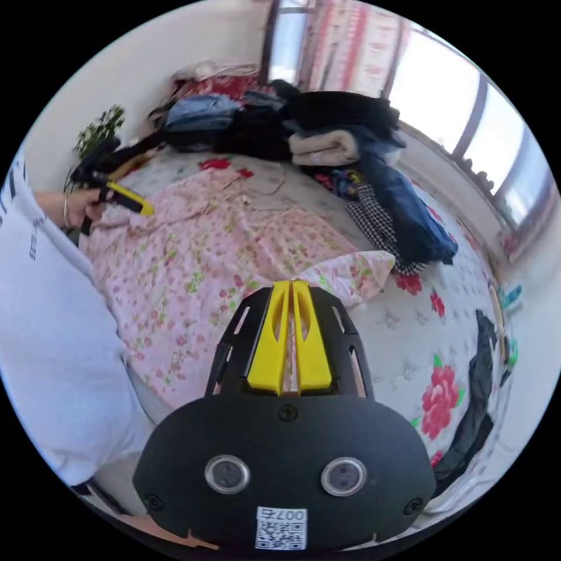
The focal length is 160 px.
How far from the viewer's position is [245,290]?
0.973 ft

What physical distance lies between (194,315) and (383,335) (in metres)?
0.381

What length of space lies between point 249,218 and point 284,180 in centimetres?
27.0

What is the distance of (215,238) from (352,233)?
0.369 m

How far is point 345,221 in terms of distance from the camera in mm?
458

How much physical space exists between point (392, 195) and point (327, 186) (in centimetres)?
29.5

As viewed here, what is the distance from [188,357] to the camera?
0.227 meters

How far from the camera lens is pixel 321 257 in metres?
0.372

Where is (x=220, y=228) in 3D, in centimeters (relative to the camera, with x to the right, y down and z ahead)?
(-14.6, -13.7, 36.2)

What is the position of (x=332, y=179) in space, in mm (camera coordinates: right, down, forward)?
(185, -387, 507)

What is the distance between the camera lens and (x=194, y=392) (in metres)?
0.203

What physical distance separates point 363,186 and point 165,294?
57.3cm

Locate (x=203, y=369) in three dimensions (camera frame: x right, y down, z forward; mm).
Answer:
(-124, 133, 223)

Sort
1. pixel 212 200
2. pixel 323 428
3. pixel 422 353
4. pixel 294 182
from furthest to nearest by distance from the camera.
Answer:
pixel 294 182, pixel 212 200, pixel 422 353, pixel 323 428

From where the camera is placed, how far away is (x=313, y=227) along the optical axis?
41.7cm

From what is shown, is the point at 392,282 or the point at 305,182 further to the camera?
the point at 305,182

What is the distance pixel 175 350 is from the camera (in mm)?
227

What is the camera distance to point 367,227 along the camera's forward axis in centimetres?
42.3

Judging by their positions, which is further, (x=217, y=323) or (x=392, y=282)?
(x=392, y=282)

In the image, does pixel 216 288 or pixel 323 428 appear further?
pixel 216 288

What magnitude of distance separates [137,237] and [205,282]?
269mm

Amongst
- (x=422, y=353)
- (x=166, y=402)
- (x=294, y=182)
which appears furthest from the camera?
(x=294, y=182)

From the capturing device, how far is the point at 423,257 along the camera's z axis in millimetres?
273
